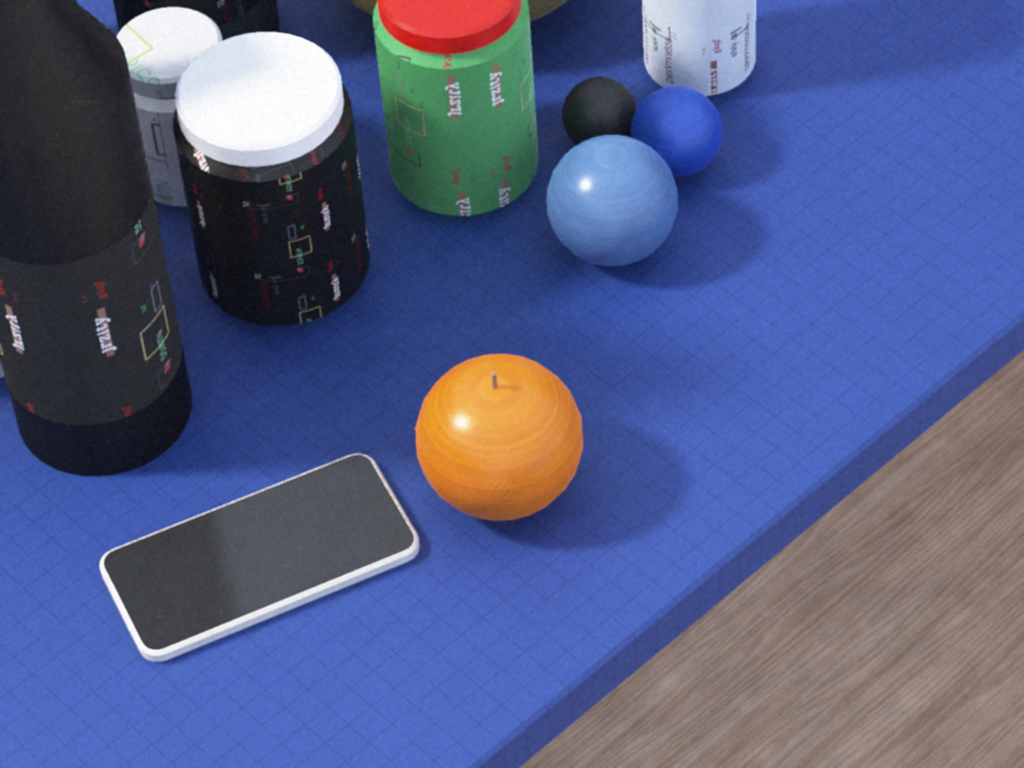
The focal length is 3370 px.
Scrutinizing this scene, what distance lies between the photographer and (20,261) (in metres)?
1.54

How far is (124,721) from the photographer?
1561 millimetres

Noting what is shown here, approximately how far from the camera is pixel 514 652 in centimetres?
157.4

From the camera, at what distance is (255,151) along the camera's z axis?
63.53 inches

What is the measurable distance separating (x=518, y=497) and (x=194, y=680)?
174mm

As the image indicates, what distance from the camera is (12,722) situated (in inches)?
61.55

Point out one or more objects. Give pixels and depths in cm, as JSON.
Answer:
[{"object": "phone", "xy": [258, 557], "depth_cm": 160.8}]

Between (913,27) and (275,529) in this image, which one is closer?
(275,529)

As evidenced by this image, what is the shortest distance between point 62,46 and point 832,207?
45.9 cm

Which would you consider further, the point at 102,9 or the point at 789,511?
the point at 102,9

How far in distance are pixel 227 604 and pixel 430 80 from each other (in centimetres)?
28.5

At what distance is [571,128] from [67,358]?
1.051ft

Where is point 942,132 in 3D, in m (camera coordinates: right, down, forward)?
(0.227, -0.133, 1.777)

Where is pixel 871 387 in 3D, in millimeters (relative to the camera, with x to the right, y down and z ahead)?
(178, 2, 1667)

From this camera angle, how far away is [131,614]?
1.59 metres

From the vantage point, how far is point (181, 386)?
1.66 meters

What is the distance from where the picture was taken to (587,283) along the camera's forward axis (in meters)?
1.72
